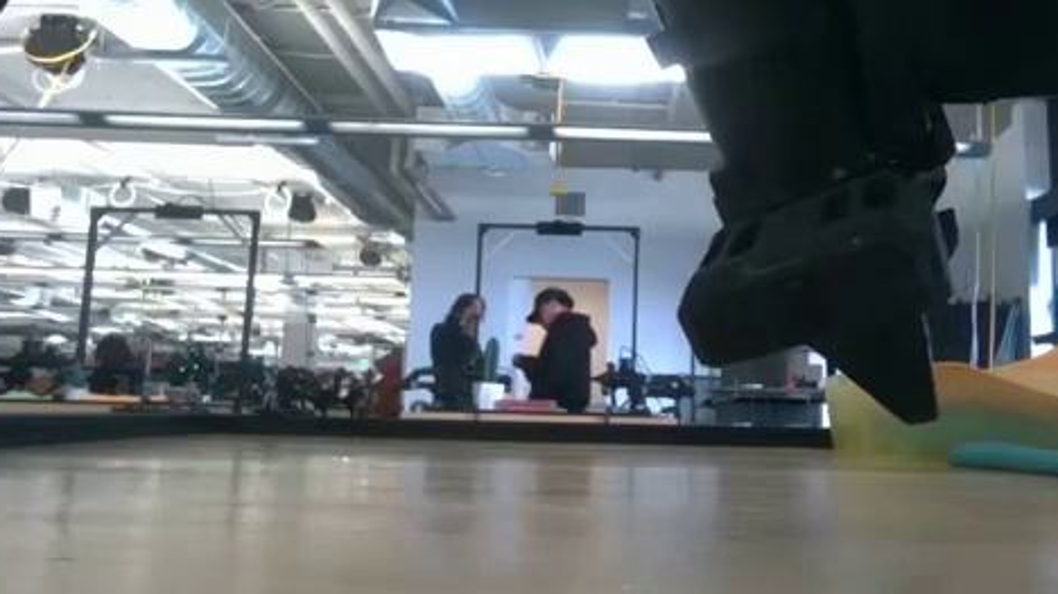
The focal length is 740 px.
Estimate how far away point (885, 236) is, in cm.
13.8
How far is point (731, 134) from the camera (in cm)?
21.0
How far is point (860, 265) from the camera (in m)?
0.142
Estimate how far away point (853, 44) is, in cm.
19.1
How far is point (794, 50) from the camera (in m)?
0.190
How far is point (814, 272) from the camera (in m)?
0.146
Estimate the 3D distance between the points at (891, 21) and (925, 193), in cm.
6.1
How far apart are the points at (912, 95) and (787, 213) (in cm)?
6.1
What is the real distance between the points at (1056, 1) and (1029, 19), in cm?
0.6
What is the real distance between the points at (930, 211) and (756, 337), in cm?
4.2
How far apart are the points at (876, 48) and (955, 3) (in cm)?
2.0
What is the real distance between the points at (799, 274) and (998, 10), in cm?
8.9
